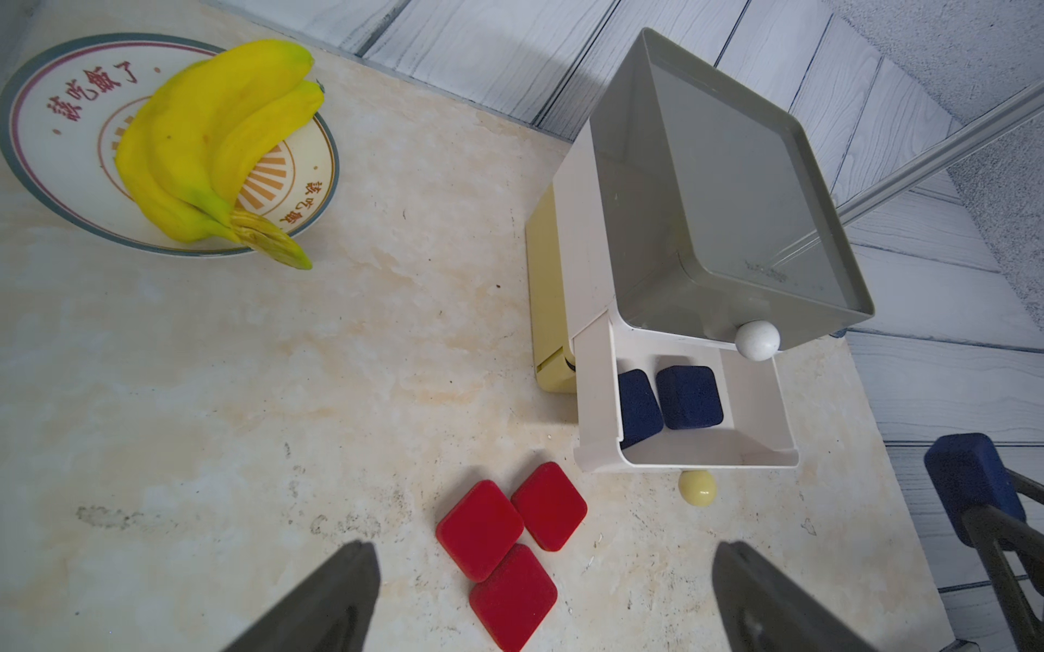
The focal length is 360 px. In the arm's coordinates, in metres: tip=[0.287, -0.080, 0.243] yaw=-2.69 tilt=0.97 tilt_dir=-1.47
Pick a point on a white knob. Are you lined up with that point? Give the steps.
White knob: at (756, 336)
Going straight down, the gripper lands at: (404, 532)
Offset right in the image ≈ 0.198 m
Offset up in the image ≈ 0.119 m
Image right, in the arm's axes = (cos(yaw), sin(yaw)) = (cos(-2.69), sin(-2.69)) = (-0.900, -0.436)
Image up, in the arm's axes = (-sin(yaw), cos(yaw)) = (0.436, -0.900)
Move = offset right × image right + offset up × image up = 0.198 × (-0.900, -0.436) + 0.119 × (0.436, -0.900) = (-0.126, -0.193) m
New position = tip + move = (0.287, -0.080) + (-0.126, -0.193) = (0.161, -0.273) m
Length of the move = √((-0.126)² + (-0.193)²) = 0.230 m
Lined up (within 0.02 m)? 0.230 ≥ 0.02, so no
